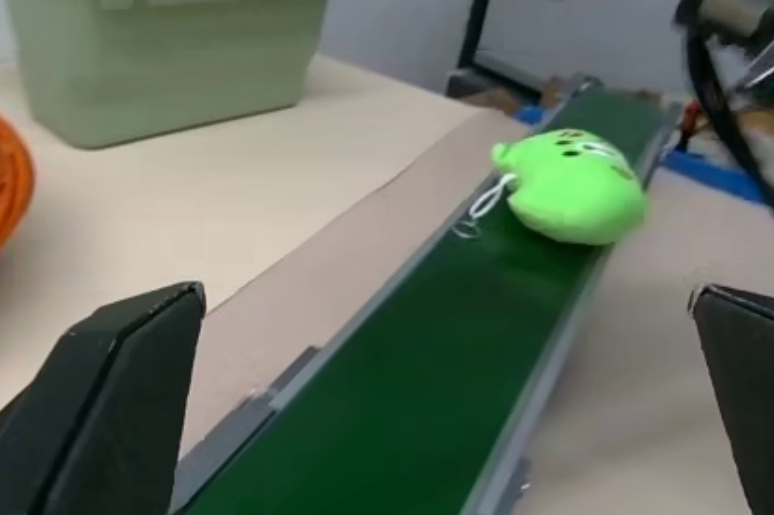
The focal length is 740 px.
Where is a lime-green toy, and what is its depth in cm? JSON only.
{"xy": [578, 193], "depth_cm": 39.0}
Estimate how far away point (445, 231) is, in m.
0.414
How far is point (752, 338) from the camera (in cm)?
8.9
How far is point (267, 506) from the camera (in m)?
0.239
